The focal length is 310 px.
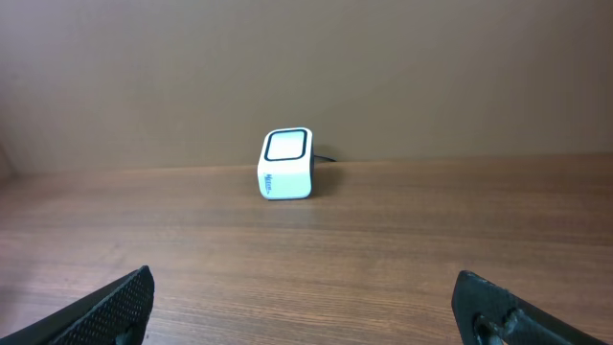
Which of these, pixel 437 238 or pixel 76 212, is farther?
pixel 76 212

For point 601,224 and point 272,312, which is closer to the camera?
point 272,312

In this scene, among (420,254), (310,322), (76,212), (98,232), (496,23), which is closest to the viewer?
(310,322)

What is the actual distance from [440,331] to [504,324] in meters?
0.240

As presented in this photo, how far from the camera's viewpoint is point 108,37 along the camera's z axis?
0.634 m

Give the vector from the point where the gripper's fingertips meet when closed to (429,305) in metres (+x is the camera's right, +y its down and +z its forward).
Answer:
(0.122, 0.095, 0.204)

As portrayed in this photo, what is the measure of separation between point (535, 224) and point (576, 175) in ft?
0.543

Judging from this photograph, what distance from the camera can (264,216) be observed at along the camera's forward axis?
1.606ft

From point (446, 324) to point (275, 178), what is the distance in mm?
319

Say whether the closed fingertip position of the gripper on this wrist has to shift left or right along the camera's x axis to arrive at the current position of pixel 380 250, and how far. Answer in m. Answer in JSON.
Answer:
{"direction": "right", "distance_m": 0.095}

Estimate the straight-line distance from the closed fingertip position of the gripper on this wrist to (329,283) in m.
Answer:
0.266

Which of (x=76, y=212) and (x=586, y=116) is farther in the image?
(x=76, y=212)

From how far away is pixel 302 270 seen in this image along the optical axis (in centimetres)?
36.7

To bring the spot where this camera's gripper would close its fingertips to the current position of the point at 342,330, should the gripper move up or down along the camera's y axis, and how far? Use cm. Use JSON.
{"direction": "down", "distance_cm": 11.3}

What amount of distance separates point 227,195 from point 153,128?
0.283 m

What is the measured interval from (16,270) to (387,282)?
1.710 ft

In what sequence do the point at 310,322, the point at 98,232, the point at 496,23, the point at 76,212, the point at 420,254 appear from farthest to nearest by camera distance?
the point at 76,212 → the point at 98,232 → the point at 496,23 → the point at 420,254 → the point at 310,322

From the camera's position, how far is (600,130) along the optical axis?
0.514m

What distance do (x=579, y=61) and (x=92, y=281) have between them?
30.52 inches

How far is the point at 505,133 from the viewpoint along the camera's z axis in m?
0.549

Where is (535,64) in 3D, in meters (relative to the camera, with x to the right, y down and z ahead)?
(0.371, -0.170, 0.492)

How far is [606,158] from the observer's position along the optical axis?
50.6 cm

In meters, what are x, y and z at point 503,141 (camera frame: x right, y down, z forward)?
(0.359, -0.054, 0.555)

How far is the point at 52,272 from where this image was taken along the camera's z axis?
0.432 m

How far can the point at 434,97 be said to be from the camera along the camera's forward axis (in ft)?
1.798

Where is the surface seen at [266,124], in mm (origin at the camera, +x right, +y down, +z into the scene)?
(-76, -97, 643)

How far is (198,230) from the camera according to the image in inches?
18.84
